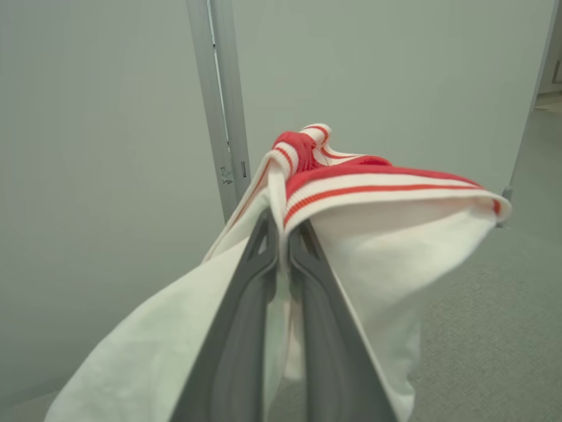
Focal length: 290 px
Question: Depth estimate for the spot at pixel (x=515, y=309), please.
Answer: 40.0 cm

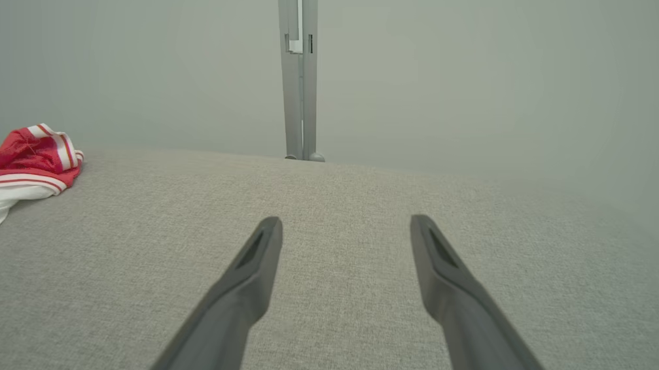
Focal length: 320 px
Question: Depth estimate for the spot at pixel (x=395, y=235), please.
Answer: 30.2 cm

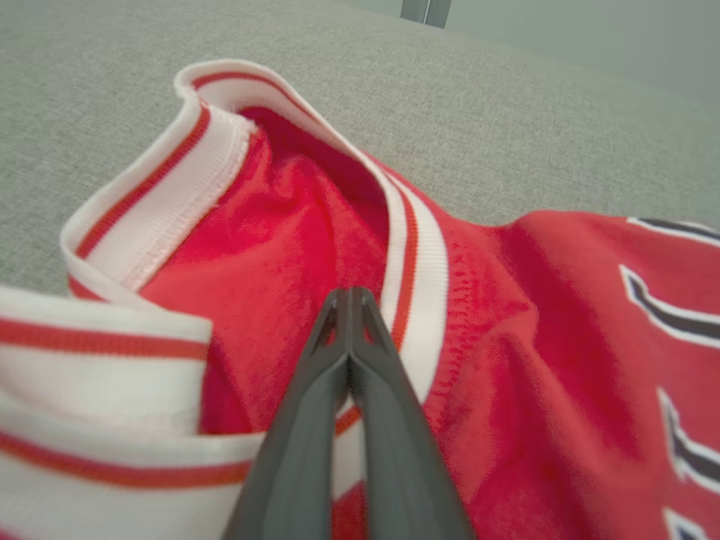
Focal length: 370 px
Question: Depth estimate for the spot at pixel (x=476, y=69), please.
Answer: 23.2 cm

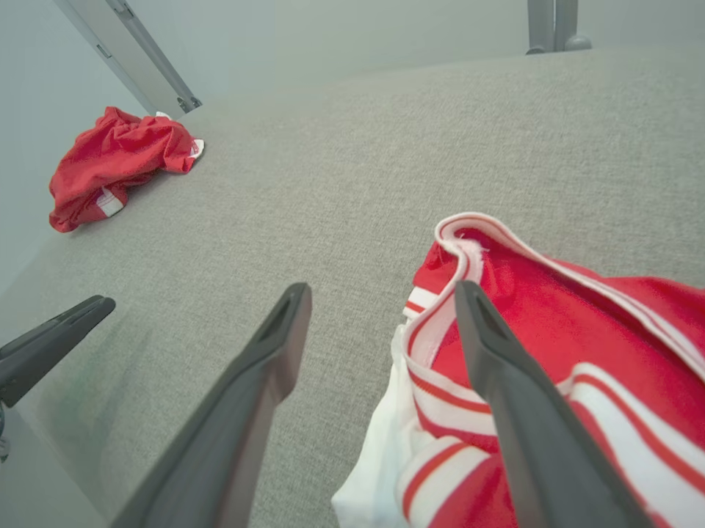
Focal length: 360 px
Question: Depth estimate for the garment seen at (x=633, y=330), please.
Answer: 14.4 cm

